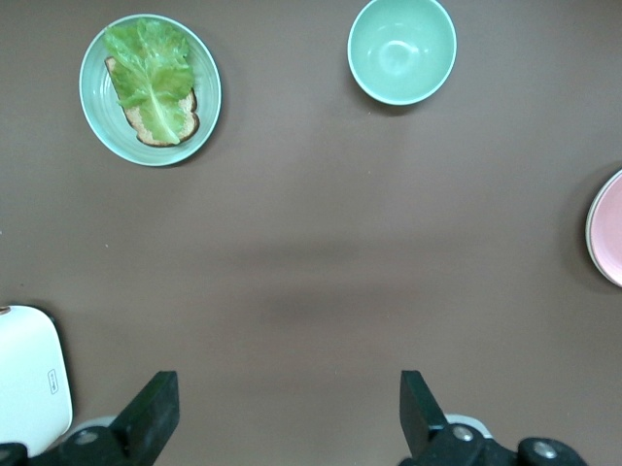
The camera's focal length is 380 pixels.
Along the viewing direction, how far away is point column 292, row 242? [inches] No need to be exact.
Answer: The camera is 22 in from point column 292, row 242.
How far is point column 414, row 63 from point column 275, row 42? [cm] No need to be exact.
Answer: Around 19 cm, point to point.
